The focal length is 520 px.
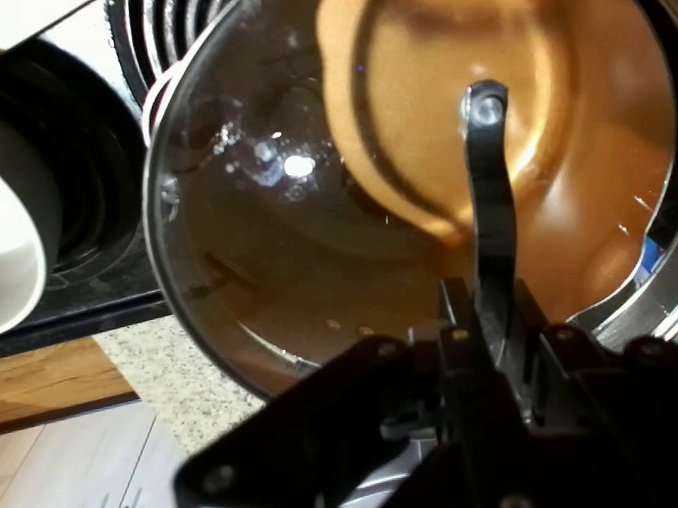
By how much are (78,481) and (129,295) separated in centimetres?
138.9

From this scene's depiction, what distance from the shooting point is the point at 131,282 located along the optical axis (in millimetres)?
431

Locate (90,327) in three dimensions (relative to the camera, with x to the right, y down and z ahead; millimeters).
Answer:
(-203, 60, 448)

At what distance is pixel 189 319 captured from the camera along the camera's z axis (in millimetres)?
201

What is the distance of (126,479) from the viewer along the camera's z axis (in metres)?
1.508

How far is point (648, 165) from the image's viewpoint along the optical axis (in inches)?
7.78

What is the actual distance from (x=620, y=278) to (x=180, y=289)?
0.175 m

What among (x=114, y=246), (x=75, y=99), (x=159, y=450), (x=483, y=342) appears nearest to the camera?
(x=483, y=342)

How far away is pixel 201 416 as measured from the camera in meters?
0.587

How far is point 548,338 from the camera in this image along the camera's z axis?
12.2 centimetres

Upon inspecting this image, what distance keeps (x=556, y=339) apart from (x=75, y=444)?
6.154 ft

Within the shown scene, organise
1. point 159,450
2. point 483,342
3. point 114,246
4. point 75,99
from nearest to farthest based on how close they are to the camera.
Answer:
point 483,342 → point 75,99 → point 114,246 → point 159,450

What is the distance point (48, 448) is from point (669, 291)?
75.92 inches

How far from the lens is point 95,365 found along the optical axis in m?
1.781

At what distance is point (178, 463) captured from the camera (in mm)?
1506

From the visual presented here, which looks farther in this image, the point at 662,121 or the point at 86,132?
the point at 86,132

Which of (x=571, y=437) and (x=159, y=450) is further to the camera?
(x=159, y=450)

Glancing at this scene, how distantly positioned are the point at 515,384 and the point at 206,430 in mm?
526

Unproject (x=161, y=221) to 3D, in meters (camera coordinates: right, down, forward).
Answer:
(-0.064, -0.012, 0.195)

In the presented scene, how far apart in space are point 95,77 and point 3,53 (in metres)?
0.048

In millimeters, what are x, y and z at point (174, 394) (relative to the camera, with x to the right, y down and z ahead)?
(-173, 149, 568)

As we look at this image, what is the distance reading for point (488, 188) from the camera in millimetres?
138
